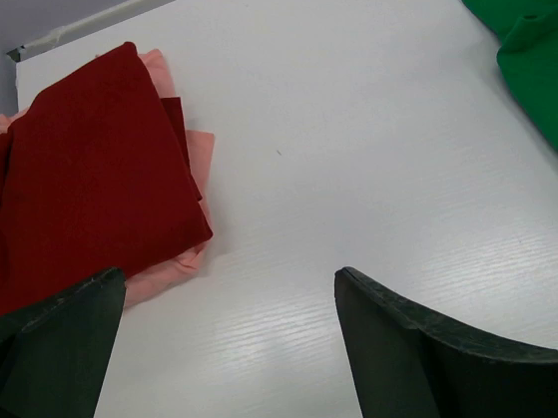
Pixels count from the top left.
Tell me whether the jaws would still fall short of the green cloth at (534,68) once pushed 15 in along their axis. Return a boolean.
false

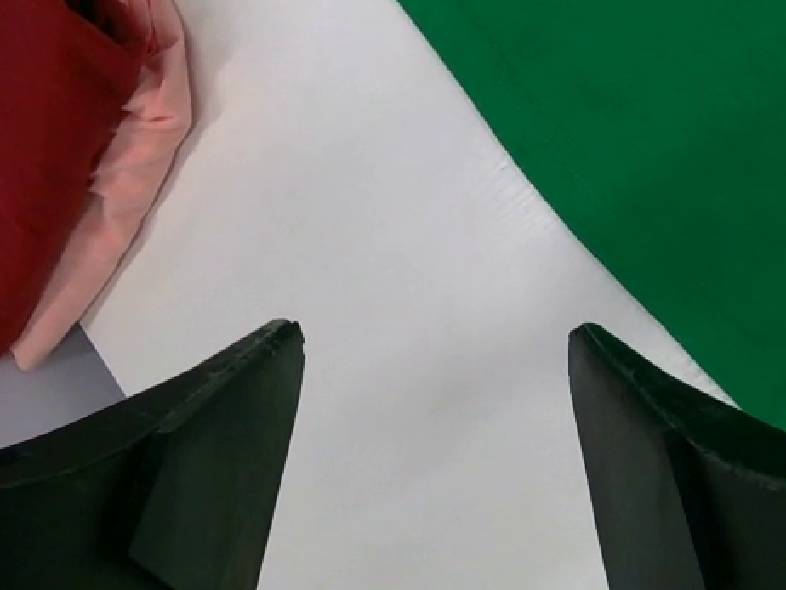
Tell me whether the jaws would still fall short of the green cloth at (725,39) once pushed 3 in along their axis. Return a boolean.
true

